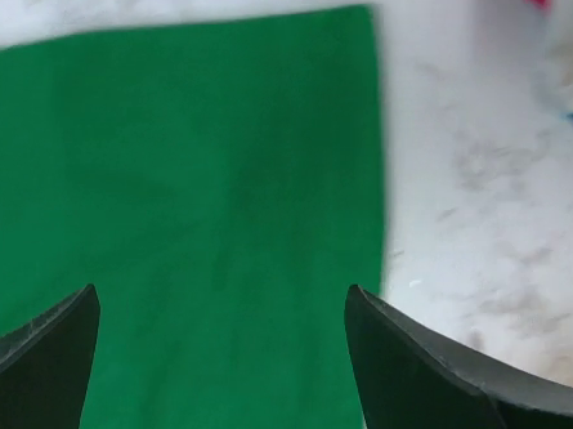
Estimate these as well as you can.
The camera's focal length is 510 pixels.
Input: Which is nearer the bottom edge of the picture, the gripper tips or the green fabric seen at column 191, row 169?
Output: The gripper tips are nearer the bottom of the picture than the green fabric seen at column 191, row 169.
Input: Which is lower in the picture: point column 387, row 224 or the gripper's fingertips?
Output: In the picture, the gripper's fingertips appear lower than point column 387, row 224.
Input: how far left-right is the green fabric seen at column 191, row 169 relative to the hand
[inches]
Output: I'd say 0.6 inches to the left.
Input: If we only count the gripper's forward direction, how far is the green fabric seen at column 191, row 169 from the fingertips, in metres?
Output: About 0.098 metres, forward only.
